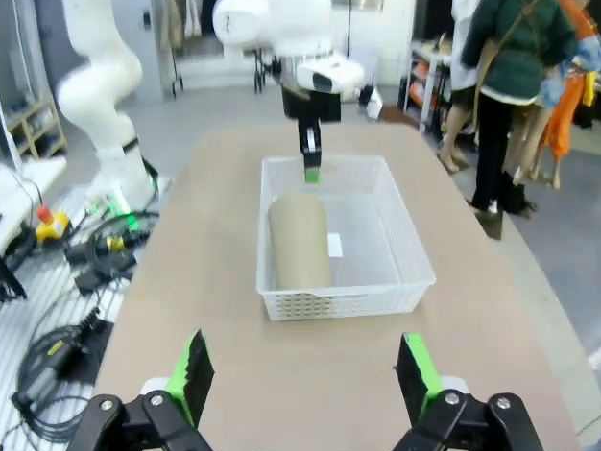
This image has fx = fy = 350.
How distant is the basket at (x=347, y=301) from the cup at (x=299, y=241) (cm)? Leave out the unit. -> 9.6
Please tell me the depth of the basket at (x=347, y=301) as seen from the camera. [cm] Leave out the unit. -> 41.1
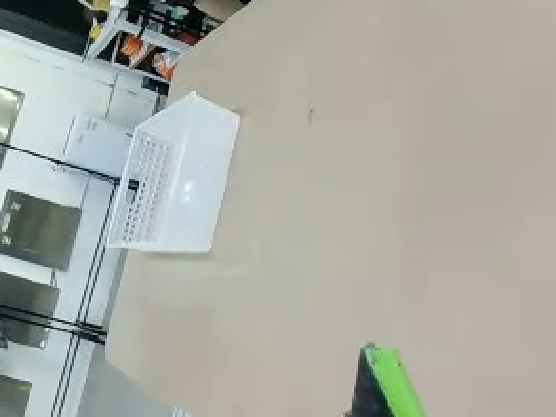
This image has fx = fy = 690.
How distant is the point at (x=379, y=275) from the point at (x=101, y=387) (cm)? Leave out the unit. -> 378.8
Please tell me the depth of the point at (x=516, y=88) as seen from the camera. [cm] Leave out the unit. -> 47.4
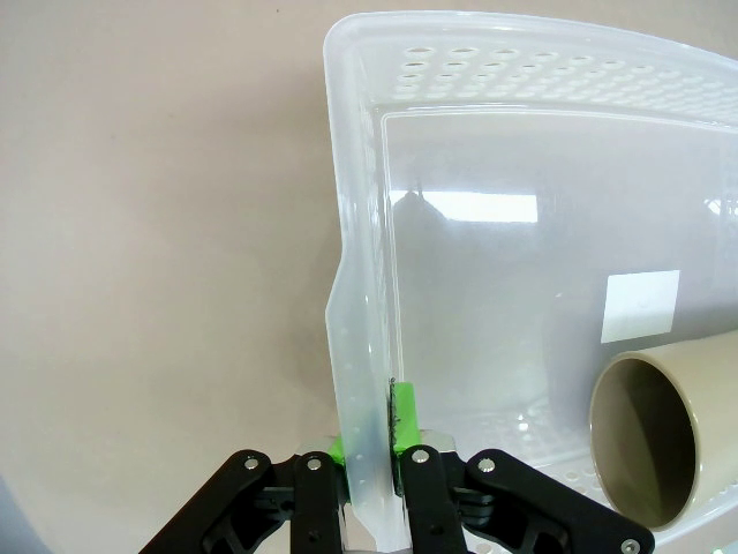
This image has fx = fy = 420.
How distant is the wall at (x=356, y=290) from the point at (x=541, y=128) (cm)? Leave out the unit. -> 12.0
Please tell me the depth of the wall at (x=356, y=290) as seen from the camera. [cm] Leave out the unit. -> 10.9
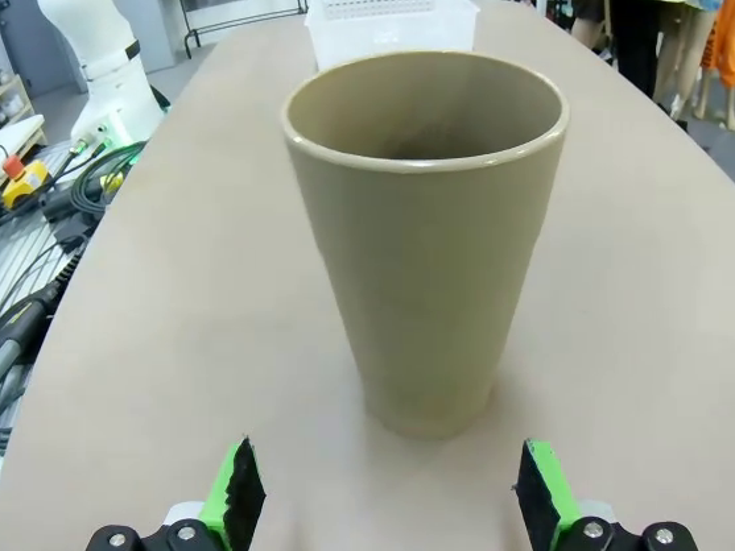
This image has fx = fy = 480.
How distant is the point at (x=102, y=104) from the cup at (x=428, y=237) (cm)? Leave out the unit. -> 82.6
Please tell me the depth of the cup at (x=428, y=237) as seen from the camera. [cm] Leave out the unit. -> 12.7
